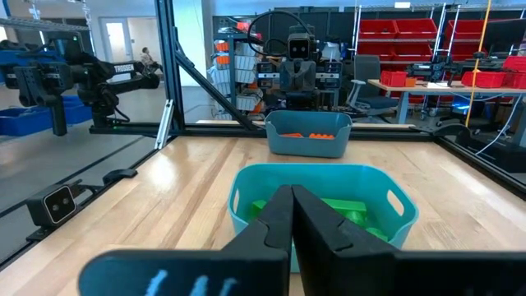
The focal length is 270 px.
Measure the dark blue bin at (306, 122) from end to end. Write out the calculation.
Real size ≈ 18.0 cm
Edge pixels: (267, 132), (349, 135)
Size in pixels = √((349 − 267)² + (135 − 132)²) = 82 px
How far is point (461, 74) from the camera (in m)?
2.730
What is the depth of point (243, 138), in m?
0.754
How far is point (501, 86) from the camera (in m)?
2.399
